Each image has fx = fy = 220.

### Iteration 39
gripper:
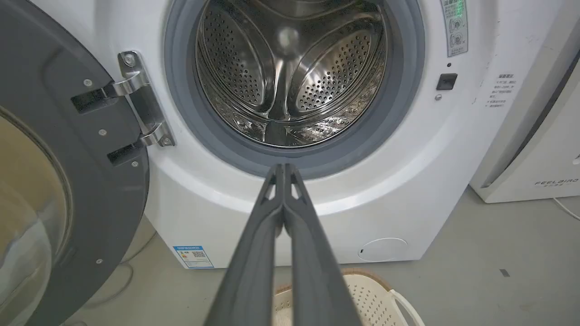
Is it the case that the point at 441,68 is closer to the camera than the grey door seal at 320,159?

Yes.

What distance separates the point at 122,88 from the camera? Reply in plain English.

The depth of the point at 122,88 is 0.261 m.


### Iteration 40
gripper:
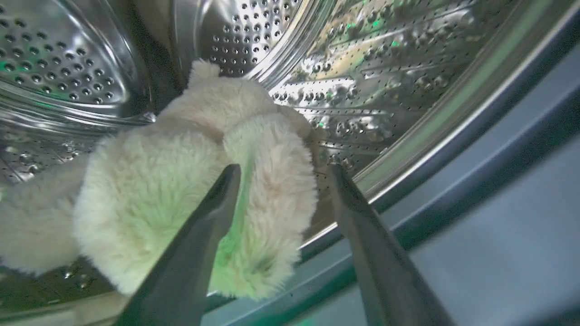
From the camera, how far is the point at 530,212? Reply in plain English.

The estimated depth of the point at 530,212 from the camera is 0.096 m.

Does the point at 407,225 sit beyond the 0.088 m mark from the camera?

Yes.

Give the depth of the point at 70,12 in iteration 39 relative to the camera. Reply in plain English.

From the look of it, the point at 70,12 in iteration 39 is 0.228 m from the camera.

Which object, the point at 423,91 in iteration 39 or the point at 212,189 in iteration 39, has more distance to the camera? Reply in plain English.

Of the point at 423,91 in iteration 39 and the point at 212,189 in iteration 39, the one with the larger depth is the point at 212,189 in iteration 39.

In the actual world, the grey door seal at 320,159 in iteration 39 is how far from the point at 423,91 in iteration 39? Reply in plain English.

A string stretched from the grey door seal at 320,159 in iteration 39 to the point at 423,91 in iteration 39 would measure 0.189 m.

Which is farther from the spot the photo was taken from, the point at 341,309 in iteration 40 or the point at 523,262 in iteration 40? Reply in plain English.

Of the point at 341,309 in iteration 40 and the point at 523,262 in iteration 40, the one sitting further away is the point at 341,309 in iteration 40.

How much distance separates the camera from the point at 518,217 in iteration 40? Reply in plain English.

The range from the camera to the point at 518,217 in iteration 40 is 0.099 m.

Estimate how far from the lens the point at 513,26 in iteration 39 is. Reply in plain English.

The z-distance from the camera to the point at 513,26 in iteration 39 is 0.236 m.

